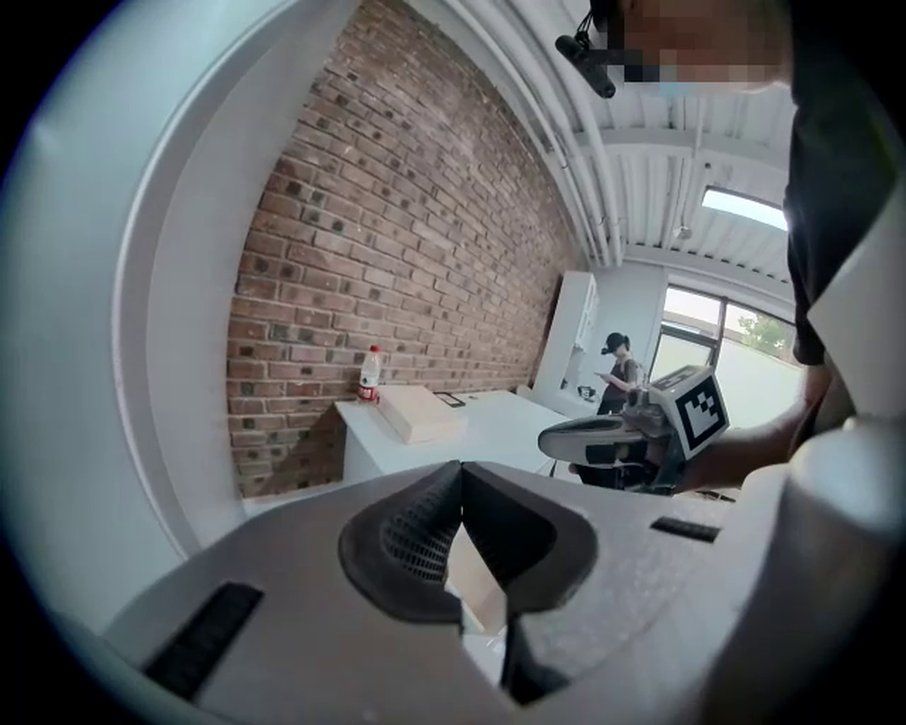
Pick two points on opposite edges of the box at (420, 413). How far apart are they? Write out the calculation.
Actual span ≈ 28.8 cm
Endpoints: (384, 415), (462, 412)
Span in the image = √((462 - 384)² + (415 - 412)²) = 78 px
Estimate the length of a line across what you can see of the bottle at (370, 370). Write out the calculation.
Actual span ≈ 20.1 cm
Endpoints: (367, 401), (373, 346)
Span in the image = √((373 - 367)² + (401 - 346)²) = 55 px
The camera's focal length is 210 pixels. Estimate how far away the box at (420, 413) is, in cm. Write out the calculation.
Distance from the camera = focal length · actual span / span in the image = 210 · 28.8 / 78 = 77.5 cm
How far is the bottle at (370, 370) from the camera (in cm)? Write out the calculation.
Distance from the camera = focal length · actual span / span in the image = 210 · 20.1 / 55 = 76.7 cm
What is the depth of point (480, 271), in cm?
109.9
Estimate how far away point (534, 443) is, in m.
0.843
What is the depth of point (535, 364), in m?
2.103
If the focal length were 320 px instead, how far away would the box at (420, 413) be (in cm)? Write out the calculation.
Distance from the camera = focal length · actual span / span in the image = 320 · 28.8 / 78 = 118.2 cm
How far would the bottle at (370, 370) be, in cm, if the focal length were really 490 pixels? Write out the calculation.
Distance from the camera = focal length · actual span / span in the image = 490 · 20.1 / 55 = 179.1 cm
